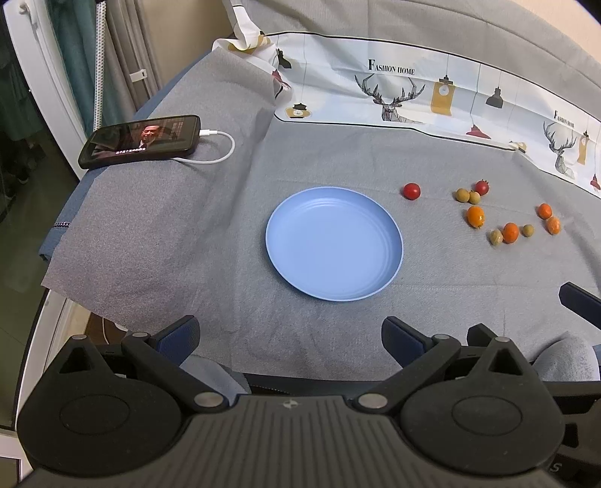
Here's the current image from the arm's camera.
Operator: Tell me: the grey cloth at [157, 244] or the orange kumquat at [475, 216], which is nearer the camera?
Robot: The grey cloth.
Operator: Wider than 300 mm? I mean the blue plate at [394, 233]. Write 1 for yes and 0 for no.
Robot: 0
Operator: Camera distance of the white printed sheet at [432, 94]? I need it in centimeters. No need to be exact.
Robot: 58 cm.
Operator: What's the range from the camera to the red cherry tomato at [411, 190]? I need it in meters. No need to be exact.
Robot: 0.45 m.
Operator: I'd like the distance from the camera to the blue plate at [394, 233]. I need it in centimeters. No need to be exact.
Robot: 39 cm.
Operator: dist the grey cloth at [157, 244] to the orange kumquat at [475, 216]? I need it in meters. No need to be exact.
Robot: 0.48 m.
